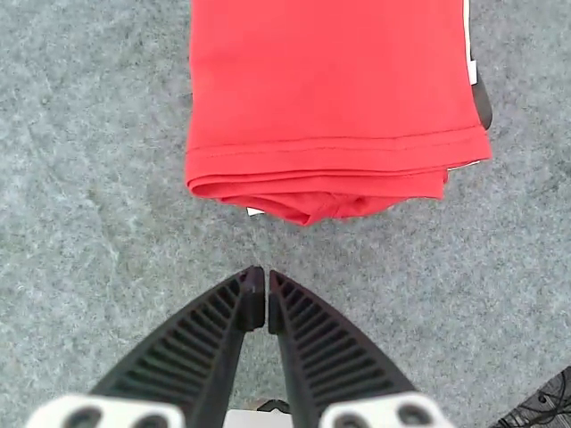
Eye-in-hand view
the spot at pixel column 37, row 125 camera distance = 10.8 in
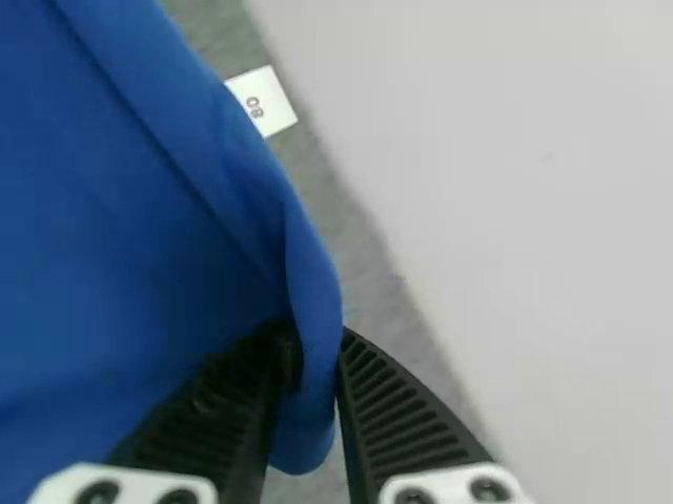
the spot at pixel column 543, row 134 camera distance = 10.2 in
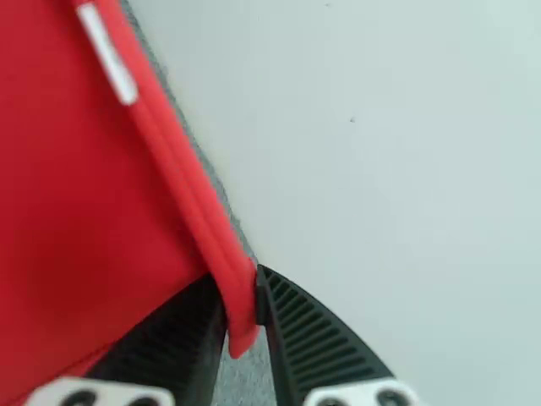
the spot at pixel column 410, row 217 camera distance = 12.2 in
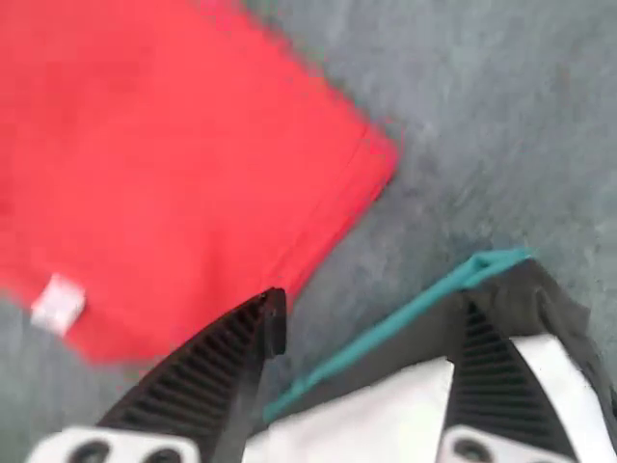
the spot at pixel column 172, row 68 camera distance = 7.3 in
